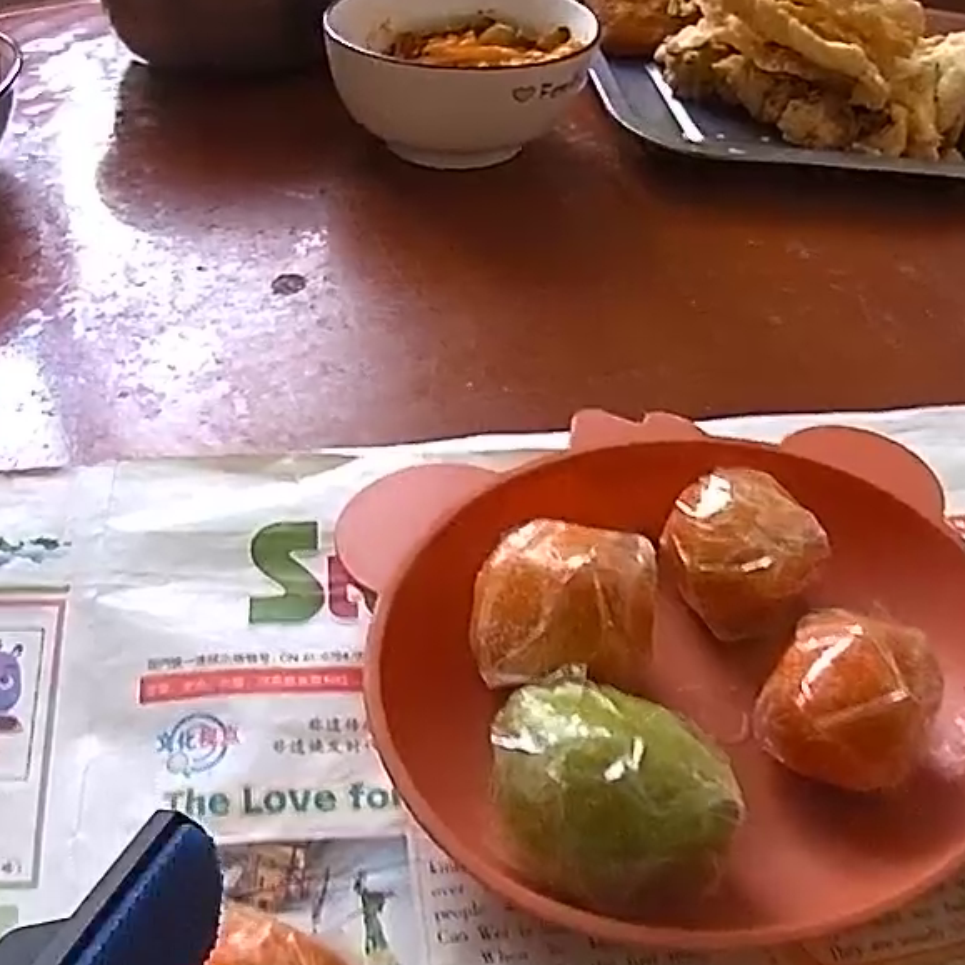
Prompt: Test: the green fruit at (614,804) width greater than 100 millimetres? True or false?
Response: False.

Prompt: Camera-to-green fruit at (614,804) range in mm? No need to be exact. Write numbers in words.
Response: One hundred eighty-two millimetres.

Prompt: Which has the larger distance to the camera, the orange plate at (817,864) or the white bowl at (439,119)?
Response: The white bowl.

